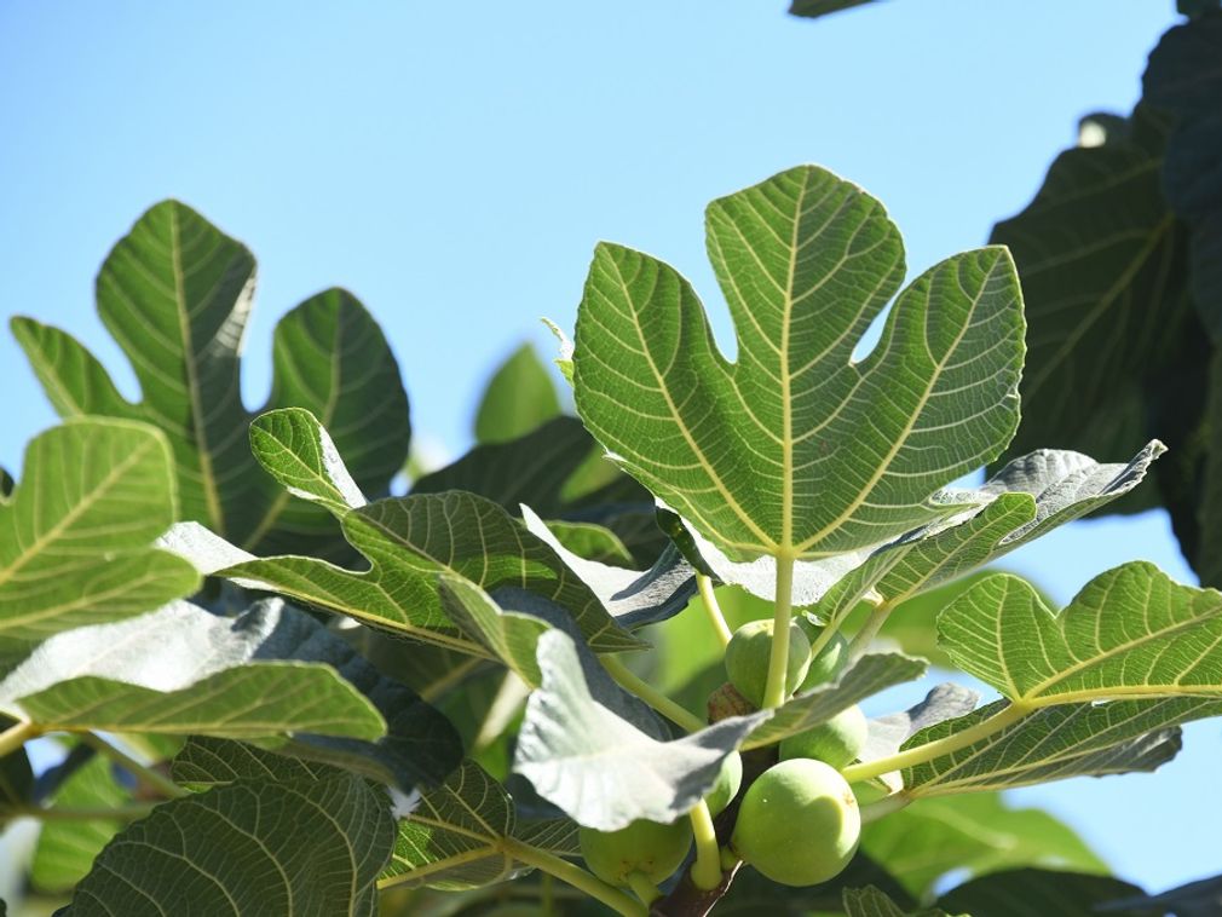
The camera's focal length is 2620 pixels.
**Distance of the green stem at pixel x=935, y=747 from camera < 200 centimetres?**
yes

**How far is the green unripe fig at pixel x=797, y=823 from where the picture was taken in centimetres? Roughly is fine.**
81

**Camera-to-large fig leaf at pixel x=1193, y=655 range in centimetres? Roughly is fine.**
85

**Need depth of point x=75, y=536 from the camera. Report lengths in centimetres. Roughly is fine.**
72

**Give me the range from the camera to point x=663, y=442. Report lengths in centimetres. Roughly is fine.**
83

**Check whether the distance from the camera to point x=950, y=403 is below 140 centimetres.**
yes

